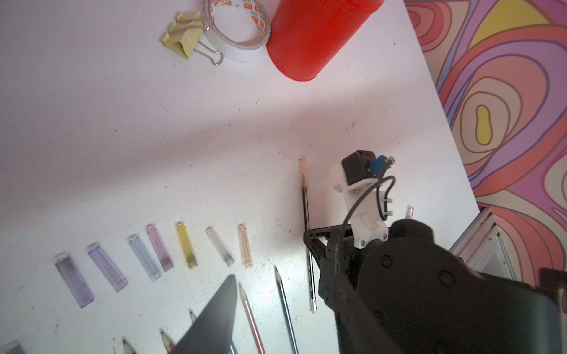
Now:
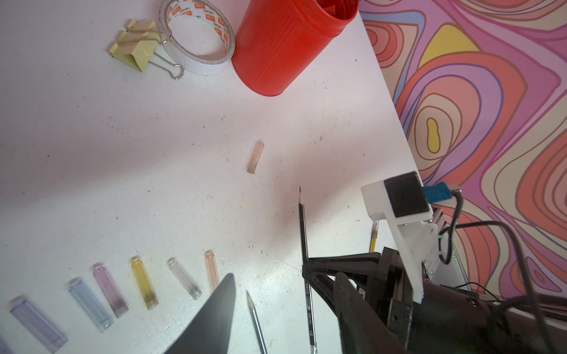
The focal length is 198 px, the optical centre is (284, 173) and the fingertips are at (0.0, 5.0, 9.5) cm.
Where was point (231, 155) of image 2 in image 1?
[263, 137]
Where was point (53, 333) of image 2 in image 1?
[118, 276]
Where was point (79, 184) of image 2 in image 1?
[137, 156]
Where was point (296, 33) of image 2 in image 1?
[330, 12]
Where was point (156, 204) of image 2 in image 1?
[197, 178]
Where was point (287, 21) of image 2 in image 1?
[321, 1]
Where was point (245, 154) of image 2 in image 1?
[276, 137]
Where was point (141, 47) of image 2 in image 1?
[188, 36]
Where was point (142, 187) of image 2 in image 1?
[186, 161]
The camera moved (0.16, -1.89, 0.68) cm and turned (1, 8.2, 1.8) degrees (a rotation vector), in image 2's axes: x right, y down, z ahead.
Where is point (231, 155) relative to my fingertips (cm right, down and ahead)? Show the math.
Same point in image 1: (263, 137)
Lens distortion: small, but non-square pixels can throw off triangulation
Depth by eye: about 27.6 cm
Right of the camera = (x - centre x) * depth / focal length = (231 - 284) * 27.6 / 198 = -7.4 cm
Down from the camera = (y - centre y) * depth / focal length = (155 - 173) * 27.6 / 198 = -2.5 cm
Offset = (right, down, depth) - fingertips = (-7.4, -2.5, 27.6) - (0.0, 5.0, 9.5) = (-7.4, -7.5, 18.1) cm
Would closing now pinch that exact spot? no
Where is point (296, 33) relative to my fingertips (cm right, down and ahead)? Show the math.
Same point in image 1: (330, 12)
Lens distortion: small, but non-square pixels can throw off triangulation
Depth by eye: about 21.5 cm
Right of the camera: about 1.2 cm
Down from the camera: about -14.3 cm
Offset = (right, down, depth) - fingertips = (1.2, -14.3, 21.5) - (0.0, 5.0, 9.5) = (1.2, -19.3, 12.0) cm
Would closing now pinch that exact spot? no
